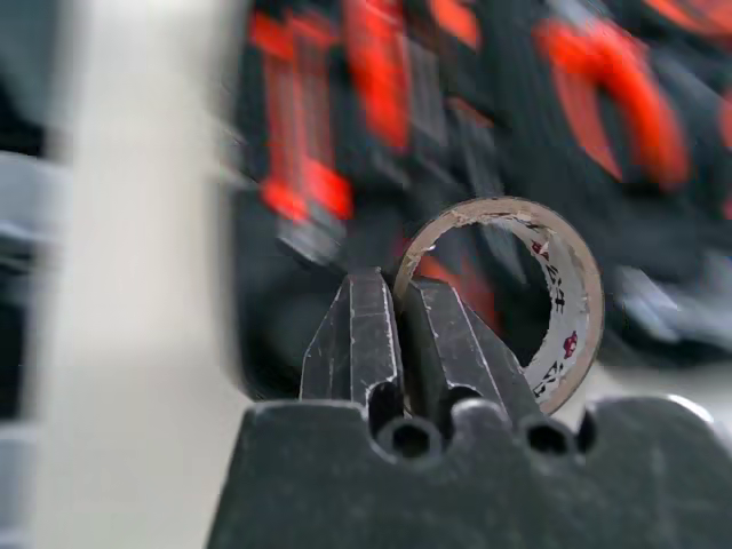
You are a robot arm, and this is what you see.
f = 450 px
How far away from the viewer does the spot at (683, 26) sit (inches)? Roughly is fine. around 9 inches
What's the distance from my viewpoint to the spot at (316, 31) (inches)? Roughly is fine. around 9 inches
Say the depth of the spot at (551, 262). I need it in inches. Roughly is fine. around 5 inches
depth of the spot at (260, 454)
I need it in inches. Roughly is fine. around 2 inches
What's the camera depth reading for the spot at (572, 151) (inches)? Roughly is fine. around 8 inches
